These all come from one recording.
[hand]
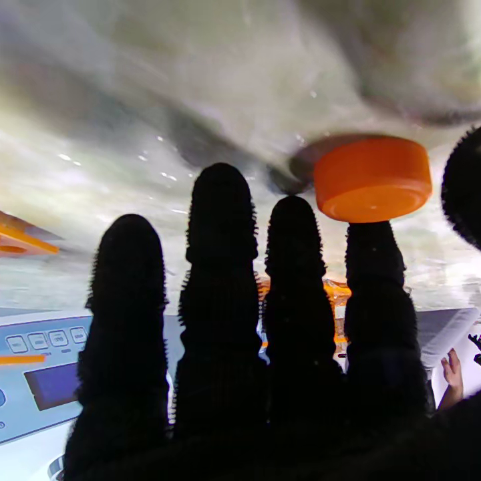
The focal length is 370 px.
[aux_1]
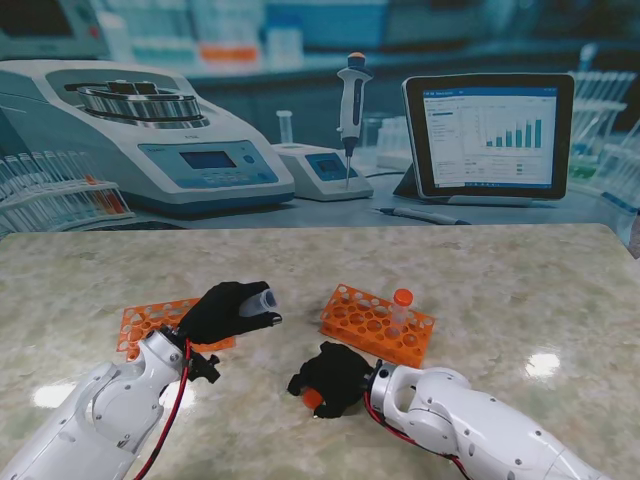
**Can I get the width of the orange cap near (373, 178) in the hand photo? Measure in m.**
0.031 meters.

